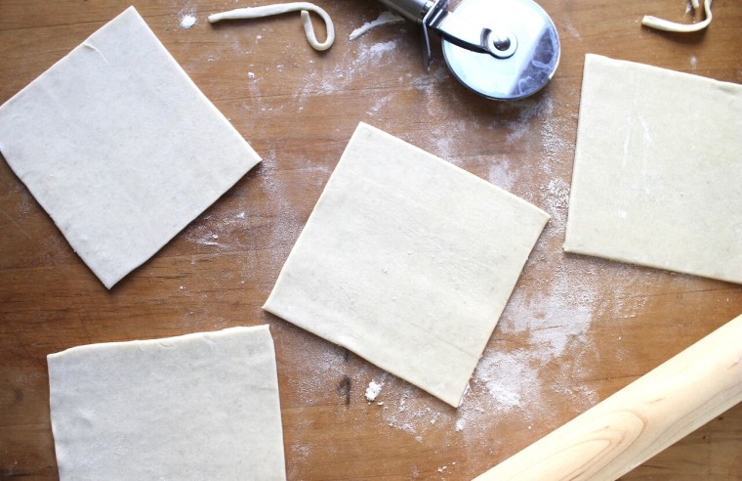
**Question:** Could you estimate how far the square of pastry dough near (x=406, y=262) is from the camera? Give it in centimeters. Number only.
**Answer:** 52

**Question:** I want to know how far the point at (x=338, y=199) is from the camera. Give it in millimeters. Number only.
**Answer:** 522

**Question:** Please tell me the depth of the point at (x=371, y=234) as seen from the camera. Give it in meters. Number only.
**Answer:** 0.52

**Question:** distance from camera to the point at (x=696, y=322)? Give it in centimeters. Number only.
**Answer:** 52

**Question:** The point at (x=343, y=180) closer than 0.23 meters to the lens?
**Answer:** no

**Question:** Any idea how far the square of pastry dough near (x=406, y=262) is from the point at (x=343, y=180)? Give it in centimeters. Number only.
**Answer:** 6

